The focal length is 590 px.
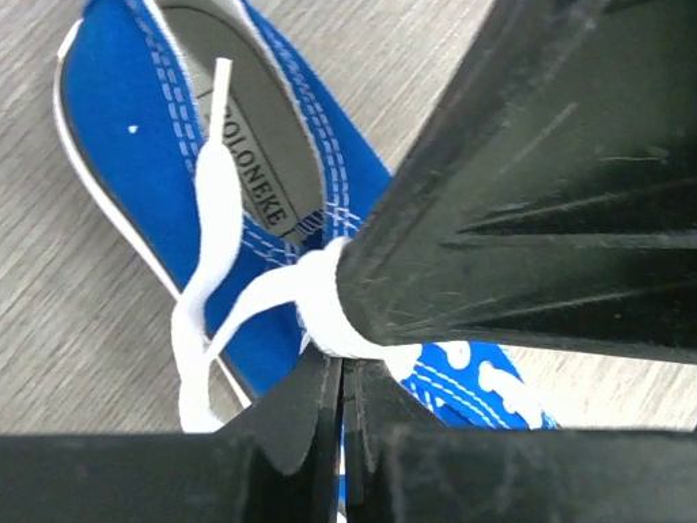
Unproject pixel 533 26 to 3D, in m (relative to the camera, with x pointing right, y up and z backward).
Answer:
(0.023, 0.029, -0.072)

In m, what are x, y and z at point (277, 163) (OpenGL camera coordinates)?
(-0.018, 0.025, -0.152)

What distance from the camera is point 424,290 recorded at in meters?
0.106

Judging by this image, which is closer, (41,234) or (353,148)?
(353,148)

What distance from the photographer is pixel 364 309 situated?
11.0 centimetres

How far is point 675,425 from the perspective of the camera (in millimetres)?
292

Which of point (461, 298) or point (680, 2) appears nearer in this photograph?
point (680, 2)

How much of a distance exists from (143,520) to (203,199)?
114 millimetres

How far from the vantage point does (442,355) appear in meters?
0.169

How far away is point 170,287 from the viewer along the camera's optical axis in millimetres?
178

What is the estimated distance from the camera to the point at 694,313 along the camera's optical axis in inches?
3.74

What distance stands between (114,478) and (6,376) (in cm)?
17.1

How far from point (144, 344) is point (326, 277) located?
0.103 m

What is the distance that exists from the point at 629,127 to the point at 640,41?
12 millimetres

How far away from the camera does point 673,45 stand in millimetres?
74

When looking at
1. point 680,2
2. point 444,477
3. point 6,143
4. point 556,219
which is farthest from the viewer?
point 6,143

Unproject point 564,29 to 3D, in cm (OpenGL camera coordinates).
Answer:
(2.5, 2.6, -6.7)

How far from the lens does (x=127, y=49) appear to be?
0.415ft

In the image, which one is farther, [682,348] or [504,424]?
[504,424]

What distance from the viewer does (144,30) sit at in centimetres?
12.1

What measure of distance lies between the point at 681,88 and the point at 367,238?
0.052 metres

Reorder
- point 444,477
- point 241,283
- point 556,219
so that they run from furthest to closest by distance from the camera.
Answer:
point 241,283 → point 556,219 → point 444,477
